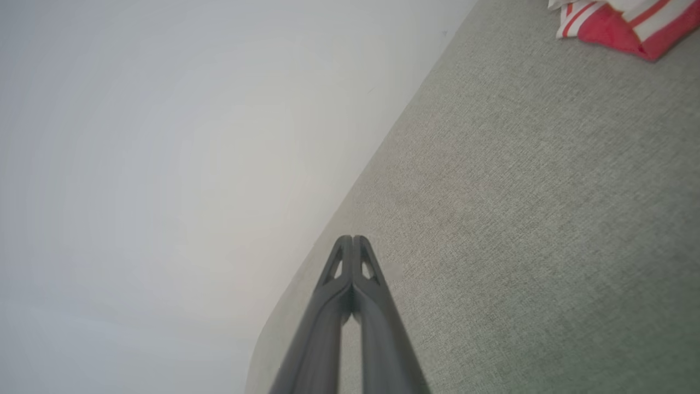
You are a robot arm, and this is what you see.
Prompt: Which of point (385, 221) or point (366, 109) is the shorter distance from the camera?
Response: Point (385, 221)

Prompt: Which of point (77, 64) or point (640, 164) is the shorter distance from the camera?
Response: Point (640, 164)

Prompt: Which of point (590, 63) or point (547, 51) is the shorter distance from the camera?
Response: Point (590, 63)

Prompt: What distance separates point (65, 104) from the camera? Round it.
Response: 40 centimetres

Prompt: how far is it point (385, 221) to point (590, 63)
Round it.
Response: 20 centimetres

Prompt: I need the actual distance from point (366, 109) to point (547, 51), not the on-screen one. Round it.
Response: 37 centimetres

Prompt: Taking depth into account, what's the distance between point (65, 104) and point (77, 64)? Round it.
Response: 7 centimetres

